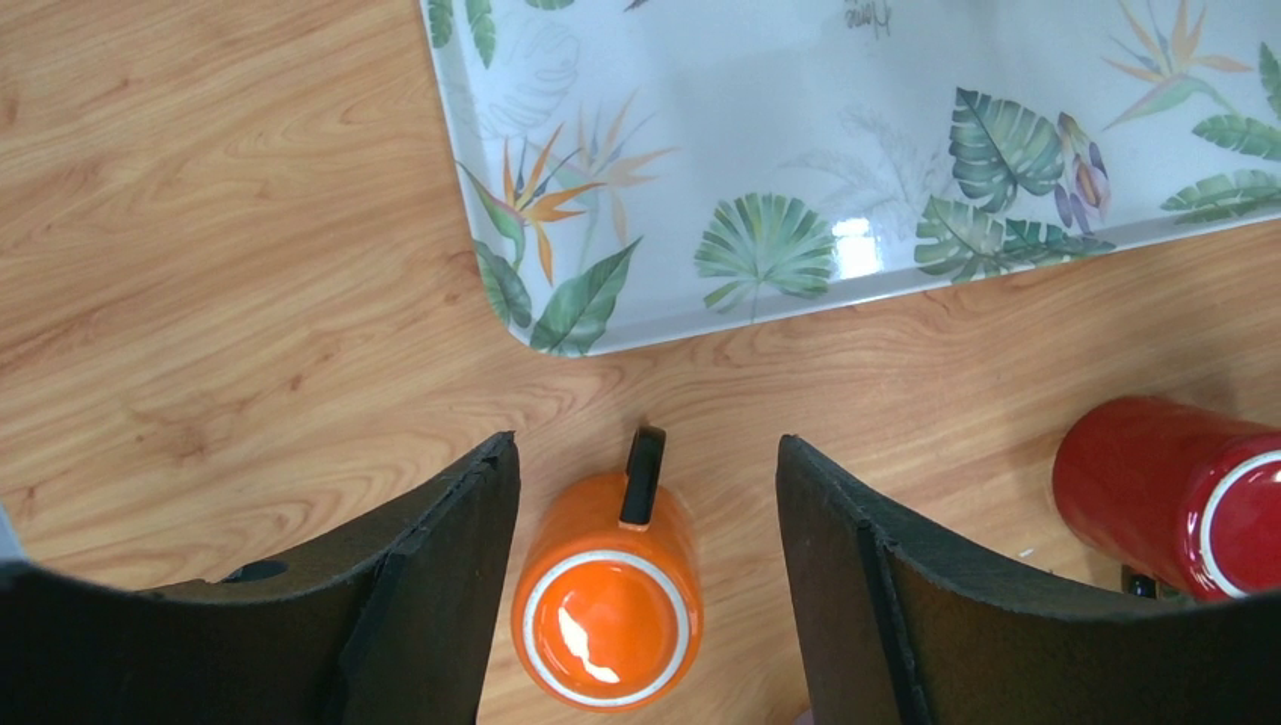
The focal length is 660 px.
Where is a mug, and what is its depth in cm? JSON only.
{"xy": [606, 610], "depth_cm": 27.2}
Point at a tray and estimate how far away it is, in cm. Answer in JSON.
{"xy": [745, 162], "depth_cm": 33.1}
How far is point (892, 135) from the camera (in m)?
0.329
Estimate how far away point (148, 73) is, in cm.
33.0
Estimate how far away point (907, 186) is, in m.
0.332
